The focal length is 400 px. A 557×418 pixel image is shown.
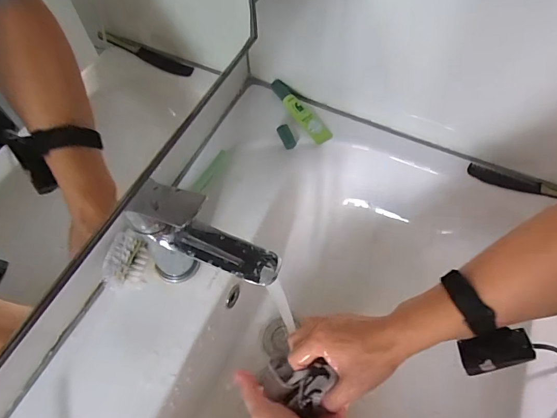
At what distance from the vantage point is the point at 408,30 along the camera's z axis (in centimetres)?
52.7

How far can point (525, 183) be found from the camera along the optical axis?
1.692 feet

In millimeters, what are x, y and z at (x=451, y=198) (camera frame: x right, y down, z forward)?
(249, -15, 551)

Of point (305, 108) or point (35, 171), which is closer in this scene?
point (35, 171)

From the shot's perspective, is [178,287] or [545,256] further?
[178,287]

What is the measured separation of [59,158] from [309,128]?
1.003 ft

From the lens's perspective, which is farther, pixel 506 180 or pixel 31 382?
pixel 506 180

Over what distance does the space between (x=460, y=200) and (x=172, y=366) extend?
0.426m

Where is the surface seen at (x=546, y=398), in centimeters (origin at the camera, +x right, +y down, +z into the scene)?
(27.8, 19.7, 39.0)

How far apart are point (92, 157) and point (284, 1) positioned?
31.2cm

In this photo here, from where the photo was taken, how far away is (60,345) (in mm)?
428

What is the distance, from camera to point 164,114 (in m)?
0.605

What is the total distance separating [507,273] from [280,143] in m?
0.336

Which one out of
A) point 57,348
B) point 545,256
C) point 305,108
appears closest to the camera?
point 545,256

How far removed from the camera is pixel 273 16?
0.544 m

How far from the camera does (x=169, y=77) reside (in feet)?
2.070

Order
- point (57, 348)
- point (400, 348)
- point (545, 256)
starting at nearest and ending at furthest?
point (545, 256) → point (400, 348) → point (57, 348)

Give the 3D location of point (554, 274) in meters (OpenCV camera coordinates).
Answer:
(0.236, 0.056, 0.320)

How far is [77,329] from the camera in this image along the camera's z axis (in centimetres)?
43.6

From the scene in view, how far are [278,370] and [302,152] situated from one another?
289mm

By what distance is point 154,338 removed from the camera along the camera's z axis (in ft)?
1.449

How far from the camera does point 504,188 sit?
1.701ft

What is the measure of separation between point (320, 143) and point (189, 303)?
277 mm
